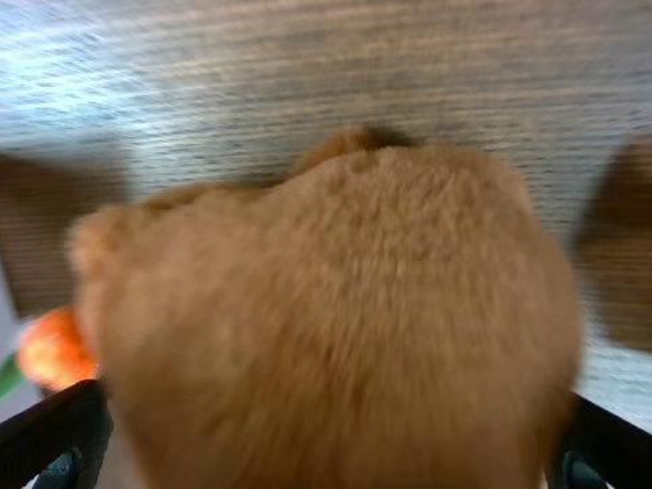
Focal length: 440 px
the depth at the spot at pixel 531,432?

0.077 m

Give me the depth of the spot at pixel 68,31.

0.124 m

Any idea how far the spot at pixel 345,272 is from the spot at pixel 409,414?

0.028 m

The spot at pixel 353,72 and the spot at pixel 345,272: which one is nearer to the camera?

the spot at pixel 345,272

